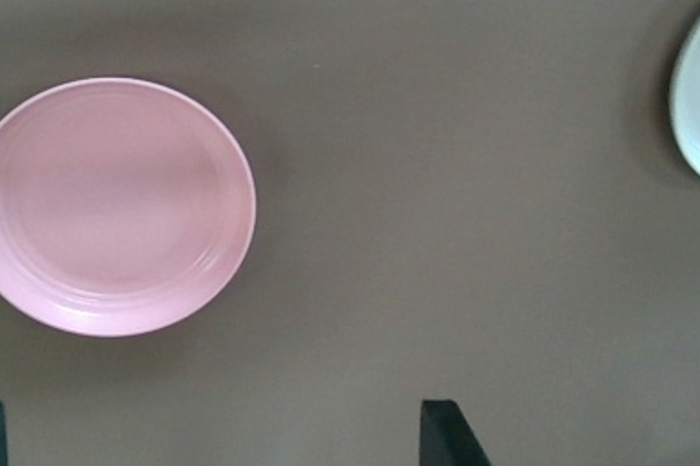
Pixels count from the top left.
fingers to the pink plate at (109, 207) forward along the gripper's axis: 13.6 in
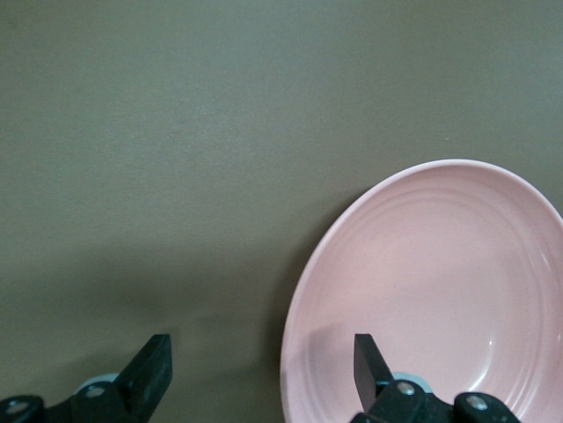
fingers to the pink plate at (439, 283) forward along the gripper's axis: 1.6 in
